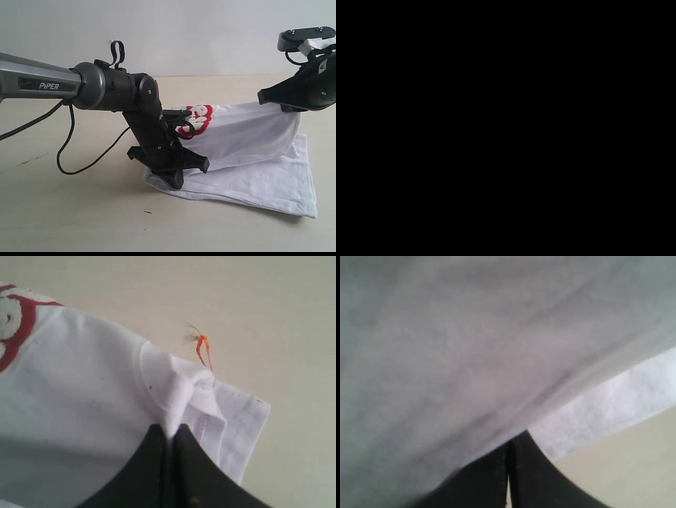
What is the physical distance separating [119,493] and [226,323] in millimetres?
256

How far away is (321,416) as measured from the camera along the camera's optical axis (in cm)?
26.6

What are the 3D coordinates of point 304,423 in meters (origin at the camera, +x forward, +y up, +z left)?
(0.264, -0.052, -0.139)

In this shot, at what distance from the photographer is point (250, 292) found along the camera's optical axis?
1.004 feet

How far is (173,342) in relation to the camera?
28.6cm

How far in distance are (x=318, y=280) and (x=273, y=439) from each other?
199 mm

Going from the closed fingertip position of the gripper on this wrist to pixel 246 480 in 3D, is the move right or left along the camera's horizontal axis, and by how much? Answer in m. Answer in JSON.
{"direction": "right", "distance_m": 0.075}

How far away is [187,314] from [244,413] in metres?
0.126

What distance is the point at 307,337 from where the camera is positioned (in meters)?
0.290

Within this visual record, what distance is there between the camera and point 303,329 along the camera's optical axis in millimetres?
293

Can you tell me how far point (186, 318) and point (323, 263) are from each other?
0.184 meters

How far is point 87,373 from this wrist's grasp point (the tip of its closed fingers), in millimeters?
100

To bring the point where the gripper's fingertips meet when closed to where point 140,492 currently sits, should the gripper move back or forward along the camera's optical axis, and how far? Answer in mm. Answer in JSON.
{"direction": "back", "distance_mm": 54}

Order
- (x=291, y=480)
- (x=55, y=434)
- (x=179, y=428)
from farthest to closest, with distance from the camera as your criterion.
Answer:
1. (x=291, y=480)
2. (x=55, y=434)
3. (x=179, y=428)

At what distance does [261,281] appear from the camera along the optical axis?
31.0 cm

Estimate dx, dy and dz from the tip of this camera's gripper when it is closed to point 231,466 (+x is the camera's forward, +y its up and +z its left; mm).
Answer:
(128, -56, -60)

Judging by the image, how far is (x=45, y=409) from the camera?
18.9cm

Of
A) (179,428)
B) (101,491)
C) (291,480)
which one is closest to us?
(101,491)

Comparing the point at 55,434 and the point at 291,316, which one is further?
the point at 291,316

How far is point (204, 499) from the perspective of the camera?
0.207 ft

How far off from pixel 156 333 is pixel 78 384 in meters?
0.122

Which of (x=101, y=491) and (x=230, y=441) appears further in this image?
(x=230, y=441)

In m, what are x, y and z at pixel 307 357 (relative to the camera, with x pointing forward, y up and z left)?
(0.284, 0.016, -0.153)

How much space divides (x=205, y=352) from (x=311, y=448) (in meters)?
0.142

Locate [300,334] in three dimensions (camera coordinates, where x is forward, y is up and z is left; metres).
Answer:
(0.291, 0.042, -0.148)

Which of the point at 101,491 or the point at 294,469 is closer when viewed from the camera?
the point at 101,491

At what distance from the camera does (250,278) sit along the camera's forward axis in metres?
0.312
